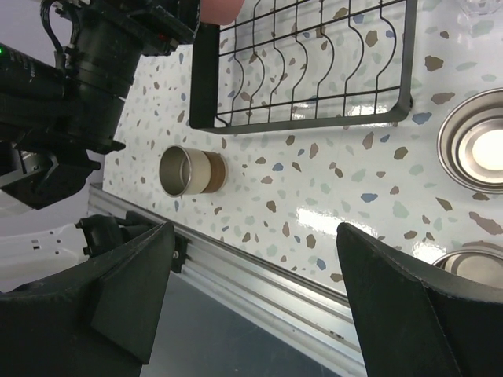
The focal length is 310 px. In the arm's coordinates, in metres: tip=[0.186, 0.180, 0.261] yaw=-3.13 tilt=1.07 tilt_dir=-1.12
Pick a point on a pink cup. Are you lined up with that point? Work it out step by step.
Pink cup: at (217, 12)
Going straight down, the gripper lands at: (396, 215)
Error right in the picture ≈ -0.151 m
Error up in the picture ≈ 0.231 m
Picture right, in the arm's axes = (cos(yaw), sin(yaw)) = (cos(-3.13), sin(-3.13)) = (-1.000, -0.012)
Picture up, in the arm's axes = (-sin(yaw), cos(yaw)) = (0.012, -1.000)
Move = error right × picture right + error up × picture up = -0.151 × (-1.000, -0.012) + 0.231 × (0.012, -1.000) = (0.154, -0.229) m
New position = tip + move = (0.186, 0.180) + (0.154, -0.229) = (0.340, -0.049) m
Length of the move = √(0.154² + (-0.229)²) = 0.276 m
Lined up (within 0.02 m)? 0.276 ≥ 0.02, so no
